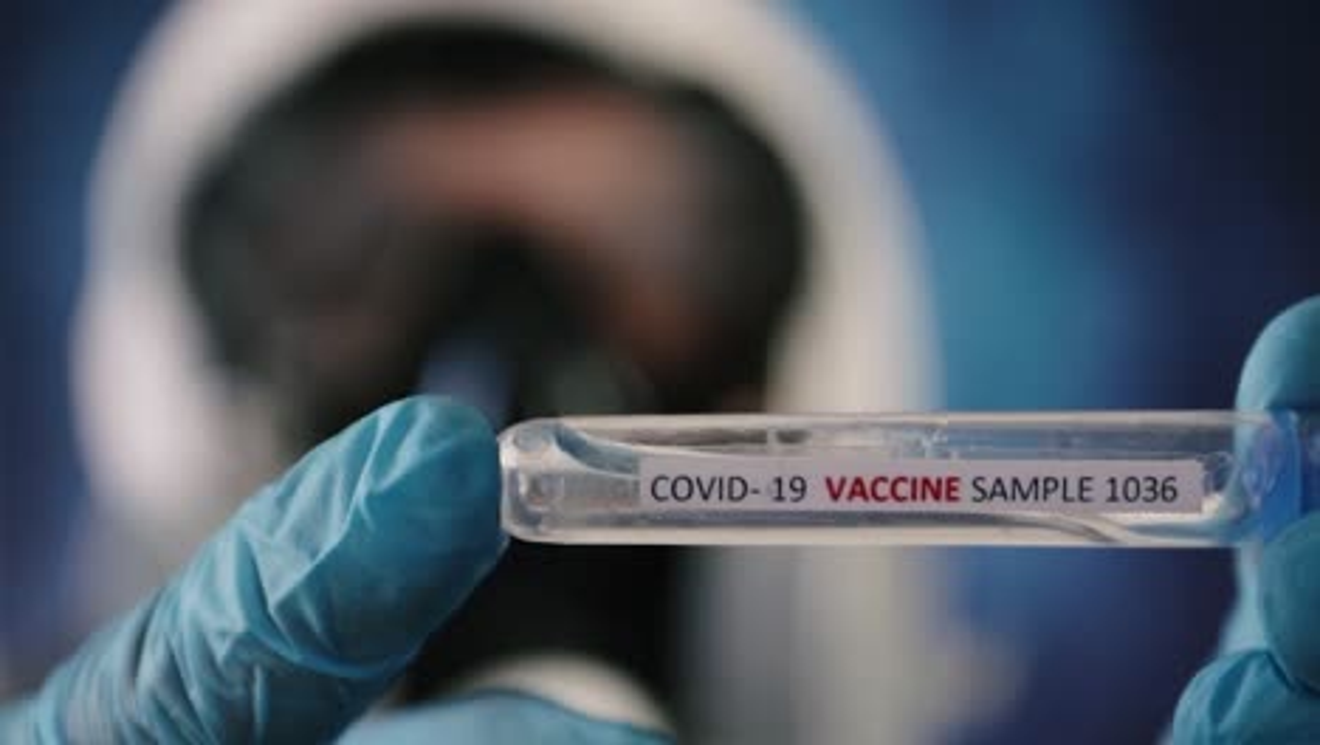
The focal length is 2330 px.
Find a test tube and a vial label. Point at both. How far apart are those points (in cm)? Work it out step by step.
Test tube: at (906, 481), depth ~ 21.3 cm
Vial label: at (926, 483), depth ~ 21.3 cm
Gap across the image ~ 0.2 cm
Depth gap = 21.3 - 21.3 = 0.0 cm
Total distance = sqrt(gap across the image**2 + depth gap**2) = sqrt(0.2**2 + 0.0**2) = 0.2 cm
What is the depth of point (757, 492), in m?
0.21
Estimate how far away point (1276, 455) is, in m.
0.21
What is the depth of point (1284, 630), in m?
0.21
